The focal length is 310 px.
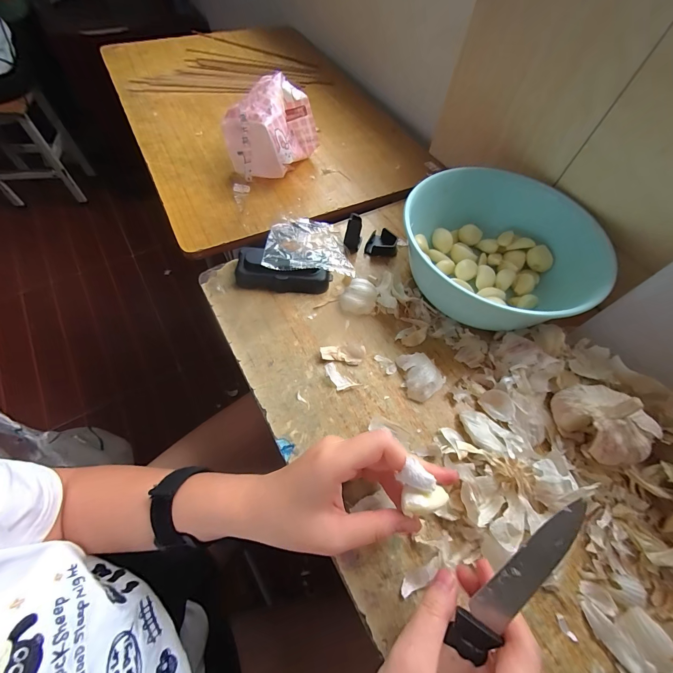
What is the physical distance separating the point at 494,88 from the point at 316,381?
365 millimetres

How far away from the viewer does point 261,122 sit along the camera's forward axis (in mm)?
323

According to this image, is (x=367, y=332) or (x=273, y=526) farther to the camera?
(x=367, y=332)

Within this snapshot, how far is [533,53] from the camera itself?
289 mm

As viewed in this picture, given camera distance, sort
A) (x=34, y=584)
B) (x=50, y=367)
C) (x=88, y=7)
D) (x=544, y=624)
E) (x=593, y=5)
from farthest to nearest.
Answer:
(x=50, y=367), (x=88, y=7), (x=593, y=5), (x=544, y=624), (x=34, y=584)

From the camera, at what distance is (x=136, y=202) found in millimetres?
988

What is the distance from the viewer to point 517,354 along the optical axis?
29.3cm

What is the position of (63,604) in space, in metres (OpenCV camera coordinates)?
(-0.169, 0.166, 0.194)

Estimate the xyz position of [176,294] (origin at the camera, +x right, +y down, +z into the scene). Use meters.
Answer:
(-0.546, -0.142, 1.069)

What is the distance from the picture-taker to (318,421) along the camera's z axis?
0.280 metres

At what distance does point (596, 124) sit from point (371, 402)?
318mm

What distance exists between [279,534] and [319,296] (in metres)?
0.224

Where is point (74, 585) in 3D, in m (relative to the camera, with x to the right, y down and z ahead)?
(-0.171, 0.163, 0.204)

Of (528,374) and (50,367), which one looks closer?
(528,374)

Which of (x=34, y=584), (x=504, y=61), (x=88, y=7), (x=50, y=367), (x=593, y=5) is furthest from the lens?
(x=50, y=367)

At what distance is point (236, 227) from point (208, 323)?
833 mm

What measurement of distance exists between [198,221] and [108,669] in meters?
0.375

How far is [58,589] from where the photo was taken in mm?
197

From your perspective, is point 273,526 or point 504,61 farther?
point 504,61

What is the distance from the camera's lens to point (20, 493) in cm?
21.5

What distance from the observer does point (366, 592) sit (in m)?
0.224

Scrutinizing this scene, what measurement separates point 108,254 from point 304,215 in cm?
90.9

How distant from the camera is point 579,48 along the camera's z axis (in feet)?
0.864
